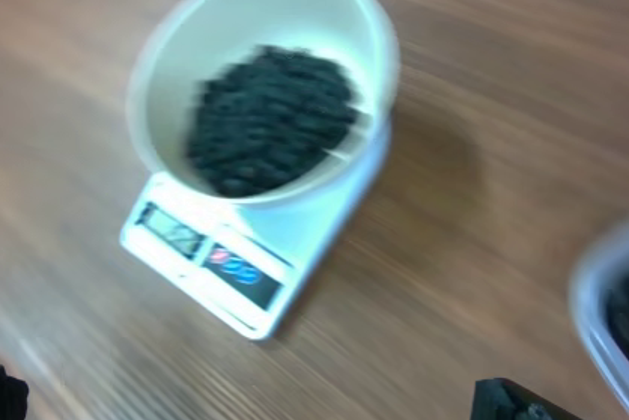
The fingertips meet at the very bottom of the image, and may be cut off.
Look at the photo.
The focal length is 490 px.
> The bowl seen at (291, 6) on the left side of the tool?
no
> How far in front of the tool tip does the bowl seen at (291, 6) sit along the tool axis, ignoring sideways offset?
approximately 30.1 cm
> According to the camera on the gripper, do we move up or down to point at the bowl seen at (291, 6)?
up
